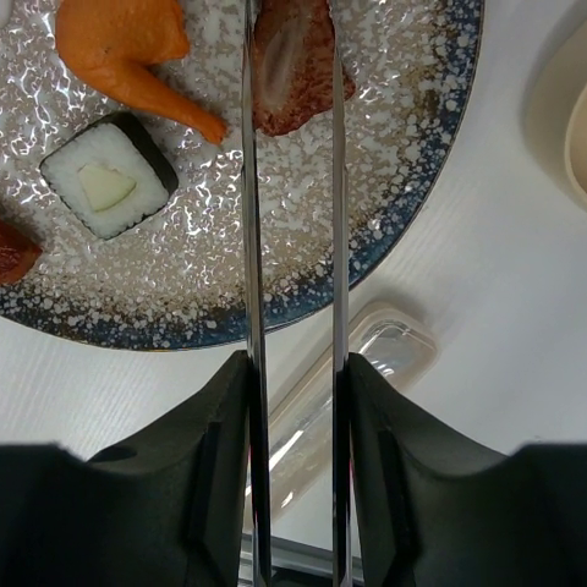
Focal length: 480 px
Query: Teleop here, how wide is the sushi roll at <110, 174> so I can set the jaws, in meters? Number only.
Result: 0.044
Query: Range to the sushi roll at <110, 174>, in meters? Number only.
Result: 0.192
